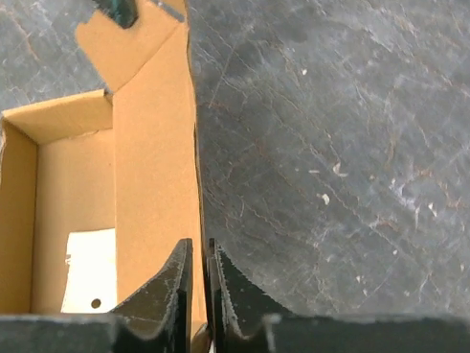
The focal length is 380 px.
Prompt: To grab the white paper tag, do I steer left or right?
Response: left

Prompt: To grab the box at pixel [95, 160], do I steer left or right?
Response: left

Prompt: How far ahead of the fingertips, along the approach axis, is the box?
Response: 15.4 centimeters

